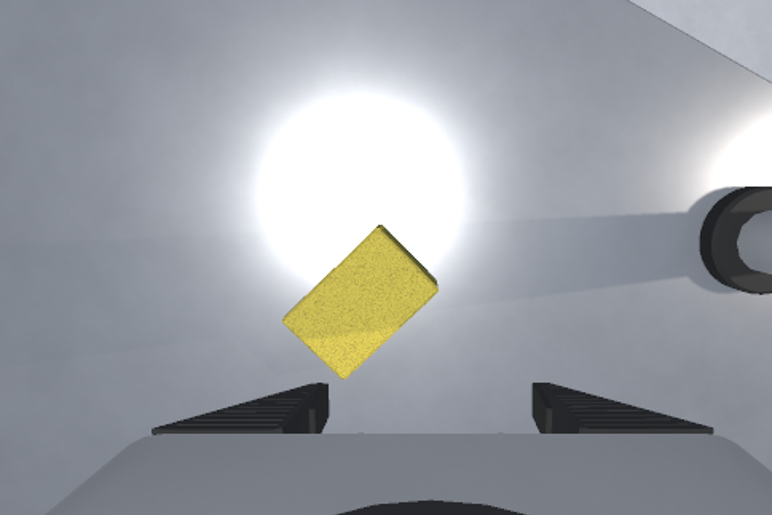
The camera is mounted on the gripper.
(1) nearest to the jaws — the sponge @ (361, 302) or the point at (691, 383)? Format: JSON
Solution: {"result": "sponge @ (361, 302)"}
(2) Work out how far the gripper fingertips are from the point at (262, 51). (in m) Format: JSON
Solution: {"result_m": 0.325}
